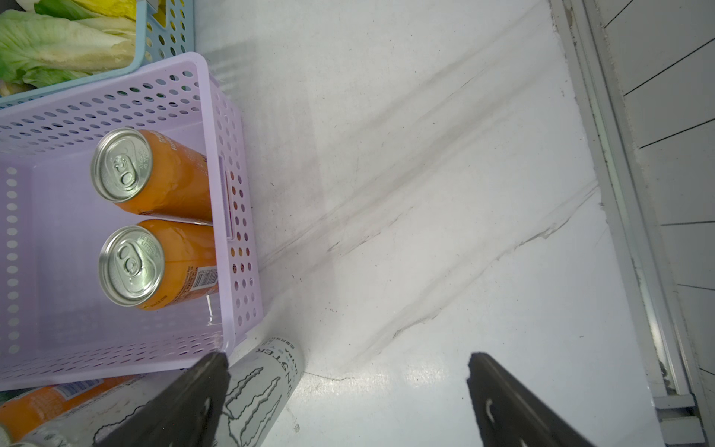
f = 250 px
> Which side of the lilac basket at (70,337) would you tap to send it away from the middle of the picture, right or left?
right
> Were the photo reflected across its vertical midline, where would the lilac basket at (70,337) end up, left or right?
right
